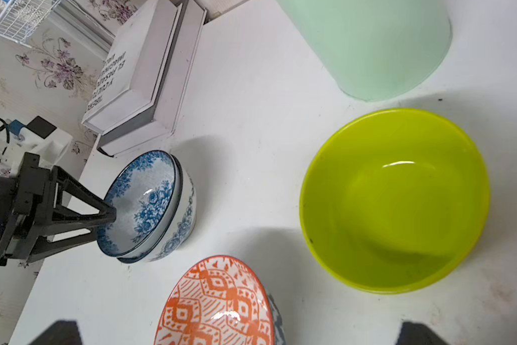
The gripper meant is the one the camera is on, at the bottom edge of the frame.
[request] Should you shift left or right to be lined up with the lime bowl at [394, 201]?
(a) left
(b) right
[reply] b
[request] Should you shift left or right to be lined up with the orange-white patterned bowl at [220, 343]?
(a) left
(b) right
[reply] a
[request] What is the up/down distance the TCP must travel in the tool frame to align with the orange-white patterned bowl at [220, 343]?
(a) up 17cm
(b) down 17cm
[reply] b
[request] How far forward, along the gripper's axis, is the lime bowl at [394, 201] from the tips of the jaws?
(a) 14cm
(b) 26cm
[reply] a
